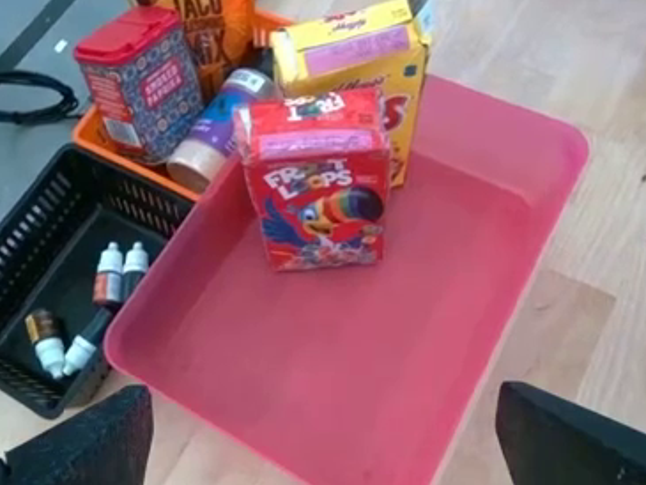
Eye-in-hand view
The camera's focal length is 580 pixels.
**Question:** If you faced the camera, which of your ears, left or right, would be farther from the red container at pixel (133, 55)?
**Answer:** left

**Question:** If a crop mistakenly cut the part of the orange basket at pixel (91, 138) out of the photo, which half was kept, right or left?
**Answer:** right

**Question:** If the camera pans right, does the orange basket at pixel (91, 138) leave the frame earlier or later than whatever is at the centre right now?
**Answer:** earlier

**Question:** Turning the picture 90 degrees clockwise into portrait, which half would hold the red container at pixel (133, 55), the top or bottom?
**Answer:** top

